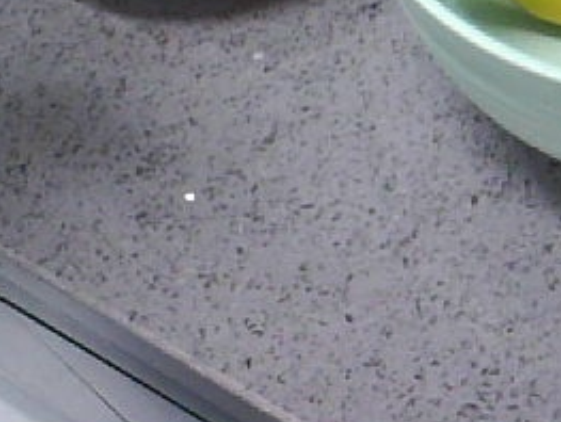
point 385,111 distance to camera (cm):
36.3
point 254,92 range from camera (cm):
38.0
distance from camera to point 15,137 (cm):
39.4
